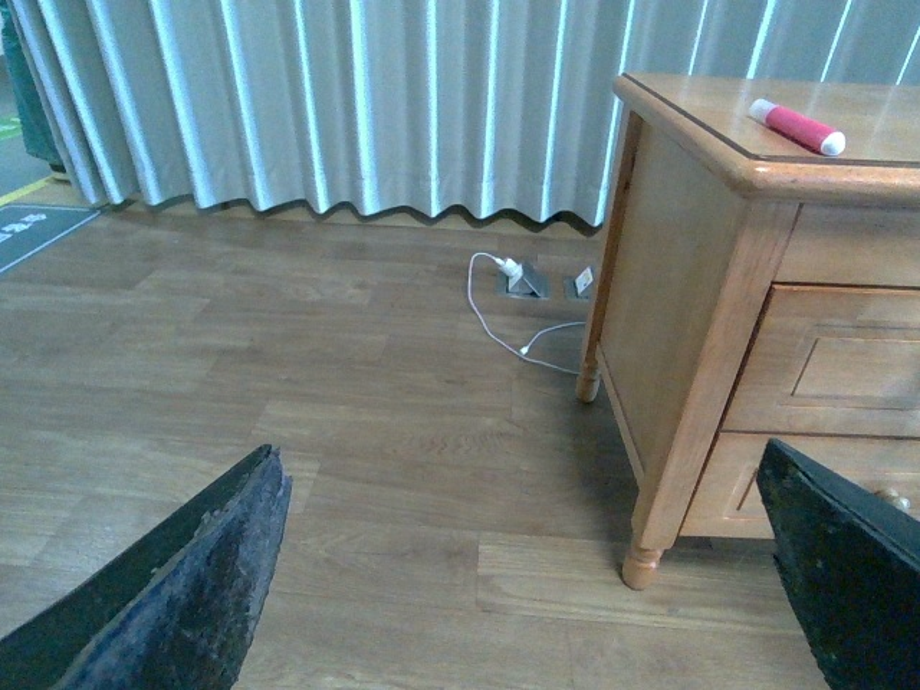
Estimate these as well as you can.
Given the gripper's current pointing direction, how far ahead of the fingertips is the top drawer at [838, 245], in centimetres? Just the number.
32.1
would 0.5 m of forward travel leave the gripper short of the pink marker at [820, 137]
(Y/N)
N
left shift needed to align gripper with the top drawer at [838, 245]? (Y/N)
N
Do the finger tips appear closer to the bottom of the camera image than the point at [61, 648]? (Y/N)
N
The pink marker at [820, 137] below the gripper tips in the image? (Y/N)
N
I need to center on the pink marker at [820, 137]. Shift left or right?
right
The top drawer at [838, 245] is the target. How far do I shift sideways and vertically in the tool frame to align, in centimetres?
right 26.8 / down 7.3
